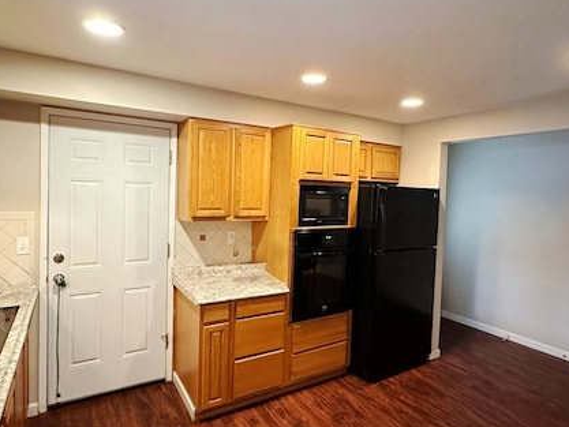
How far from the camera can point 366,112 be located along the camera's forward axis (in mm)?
3373

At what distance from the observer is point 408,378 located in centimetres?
329

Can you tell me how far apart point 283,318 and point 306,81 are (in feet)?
5.96

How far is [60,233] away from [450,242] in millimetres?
4537

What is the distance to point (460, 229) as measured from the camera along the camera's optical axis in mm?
4756

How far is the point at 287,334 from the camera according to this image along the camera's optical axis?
289cm

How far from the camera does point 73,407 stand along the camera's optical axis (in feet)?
8.71

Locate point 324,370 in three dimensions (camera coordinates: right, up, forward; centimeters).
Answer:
(34, -137, 313)

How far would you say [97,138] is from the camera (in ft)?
8.63

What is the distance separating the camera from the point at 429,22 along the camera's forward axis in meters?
1.57

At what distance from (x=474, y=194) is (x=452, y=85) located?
259 centimetres

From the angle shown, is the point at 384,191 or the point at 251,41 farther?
the point at 384,191

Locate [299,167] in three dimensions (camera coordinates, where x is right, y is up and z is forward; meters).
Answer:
(0.12, 0.38, 2.87)

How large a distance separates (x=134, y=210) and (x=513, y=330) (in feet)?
14.3

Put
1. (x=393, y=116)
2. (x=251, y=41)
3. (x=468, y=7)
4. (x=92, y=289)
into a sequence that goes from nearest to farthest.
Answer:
(x=468, y=7) → (x=251, y=41) → (x=92, y=289) → (x=393, y=116)

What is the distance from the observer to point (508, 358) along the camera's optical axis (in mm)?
3774

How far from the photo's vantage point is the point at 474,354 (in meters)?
3.84

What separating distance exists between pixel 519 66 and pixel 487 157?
8.60 ft

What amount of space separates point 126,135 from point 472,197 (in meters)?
4.15

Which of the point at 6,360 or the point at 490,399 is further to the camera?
the point at 490,399

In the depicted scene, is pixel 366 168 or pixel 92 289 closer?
pixel 92 289

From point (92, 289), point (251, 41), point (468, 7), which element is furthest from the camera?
point (92, 289)

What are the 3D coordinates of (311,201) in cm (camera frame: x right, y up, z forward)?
(23, 10, 296)
